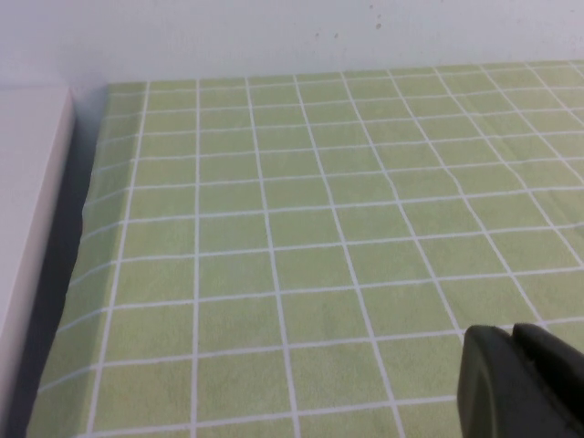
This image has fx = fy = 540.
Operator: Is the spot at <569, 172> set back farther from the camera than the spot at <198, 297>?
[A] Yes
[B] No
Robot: A
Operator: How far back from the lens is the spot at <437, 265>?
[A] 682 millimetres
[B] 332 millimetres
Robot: B
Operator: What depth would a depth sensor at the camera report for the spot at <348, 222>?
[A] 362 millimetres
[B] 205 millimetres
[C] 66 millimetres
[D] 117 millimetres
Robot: A
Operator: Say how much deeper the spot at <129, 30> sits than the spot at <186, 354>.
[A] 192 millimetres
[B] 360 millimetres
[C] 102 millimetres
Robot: A
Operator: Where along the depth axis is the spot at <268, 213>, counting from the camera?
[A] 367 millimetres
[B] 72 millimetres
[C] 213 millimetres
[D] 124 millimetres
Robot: A
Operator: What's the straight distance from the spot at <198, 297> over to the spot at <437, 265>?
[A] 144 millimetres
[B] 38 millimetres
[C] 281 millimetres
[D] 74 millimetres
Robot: A
